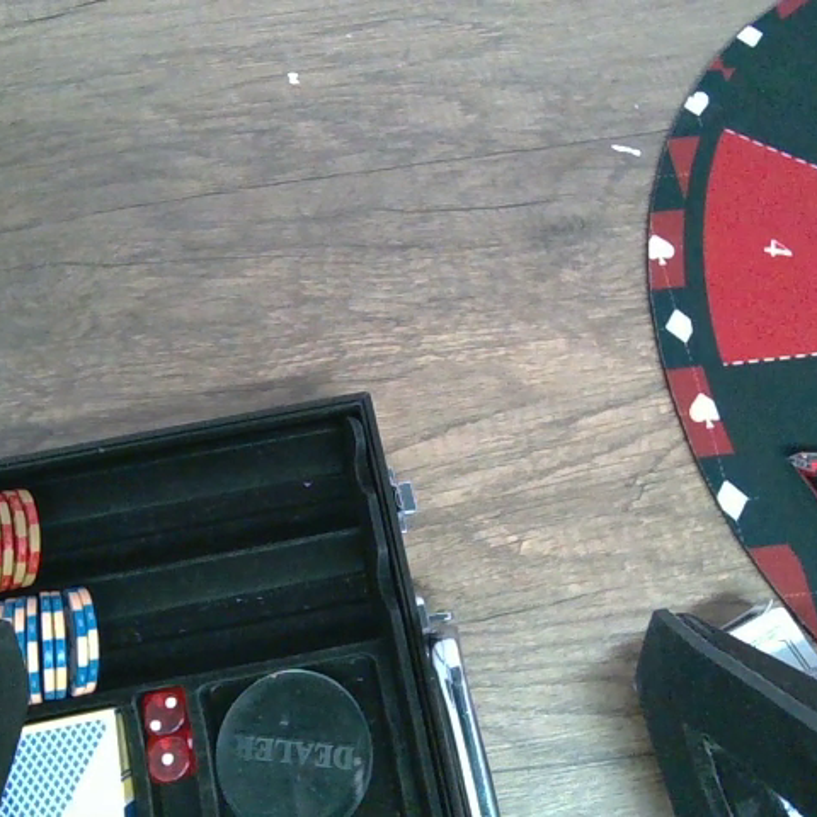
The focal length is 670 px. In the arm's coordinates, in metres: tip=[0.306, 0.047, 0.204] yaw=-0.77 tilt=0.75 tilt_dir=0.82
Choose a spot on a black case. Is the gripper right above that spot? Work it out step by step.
Black case: pixel (237, 552)
Where the gripper would land: (344, 642)
Gap right in the image ≈ -0.043 m
Gap up in the image ≈ 0.035 m
Image right, in the arm's axes = (cos(yaw), sin(yaw)) = (cos(-0.77), sin(-0.77)) = (0.718, -0.696)
Image up, in the arm's axes = (-sin(yaw), cos(yaw)) = (0.696, 0.718)
Move = gap right × image right + gap up × image up = -0.043 × (0.718, -0.696) + 0.035 × (0.696, 0.718) = (-0.007, 0.055) m
Target = tip + move = (0.306, 0.047) + (-0.007, 0.055) = (0.299, 0.102) m
Distance to move = √((-0.007)² + 0.055²) = 0.055 m
Lined up (within 0.02 m)? 0.055 ≥ 0.02, so no
